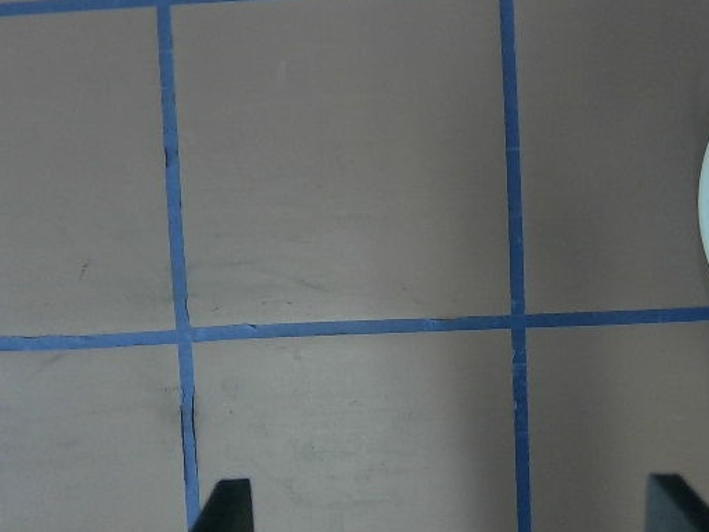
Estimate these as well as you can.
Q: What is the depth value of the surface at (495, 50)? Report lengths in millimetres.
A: 437 mm
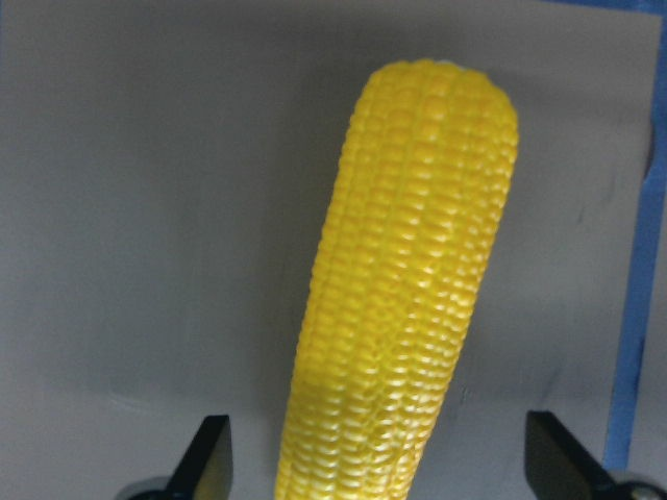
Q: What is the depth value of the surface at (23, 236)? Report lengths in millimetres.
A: 166 mm
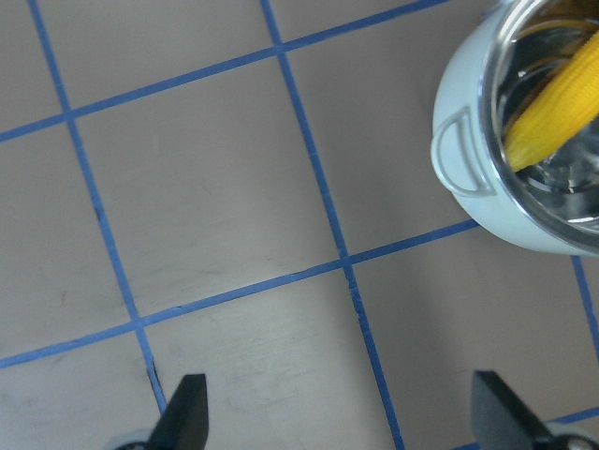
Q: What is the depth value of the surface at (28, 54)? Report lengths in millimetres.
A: 461 mm
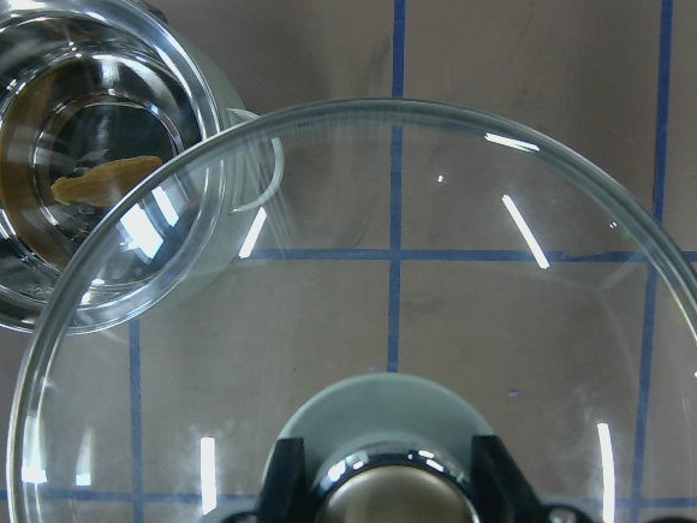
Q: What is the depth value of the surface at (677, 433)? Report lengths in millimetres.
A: 521 mm
